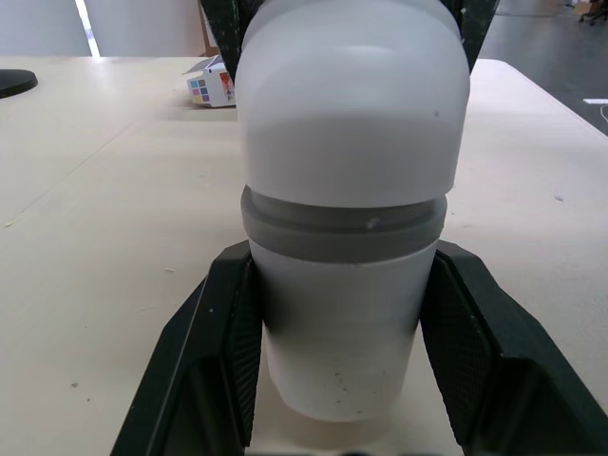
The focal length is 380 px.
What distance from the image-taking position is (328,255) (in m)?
0.066

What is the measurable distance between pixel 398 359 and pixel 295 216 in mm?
46

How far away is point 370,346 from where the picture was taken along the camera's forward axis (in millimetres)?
80

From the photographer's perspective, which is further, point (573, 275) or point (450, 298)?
point (573, 275)

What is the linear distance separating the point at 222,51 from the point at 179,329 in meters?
0.053

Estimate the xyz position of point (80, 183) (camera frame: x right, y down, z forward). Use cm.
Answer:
(-15.0, -2.9, 24.8)

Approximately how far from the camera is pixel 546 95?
389 mm

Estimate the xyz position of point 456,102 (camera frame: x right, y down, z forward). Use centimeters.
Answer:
(2.5, -2.1, 6.2)

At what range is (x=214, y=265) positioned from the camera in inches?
3.01

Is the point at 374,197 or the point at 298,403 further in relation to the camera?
the point at 298,403

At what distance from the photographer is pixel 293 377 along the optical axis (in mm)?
89

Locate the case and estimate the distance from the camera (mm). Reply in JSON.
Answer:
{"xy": [347, 189], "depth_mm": 61}

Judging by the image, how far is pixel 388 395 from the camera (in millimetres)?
92

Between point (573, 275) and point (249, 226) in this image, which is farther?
point (573, 275)

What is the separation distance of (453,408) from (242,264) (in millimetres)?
50

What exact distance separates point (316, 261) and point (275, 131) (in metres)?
0.024

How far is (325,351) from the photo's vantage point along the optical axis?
0.263ft

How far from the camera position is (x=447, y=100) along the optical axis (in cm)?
6.0
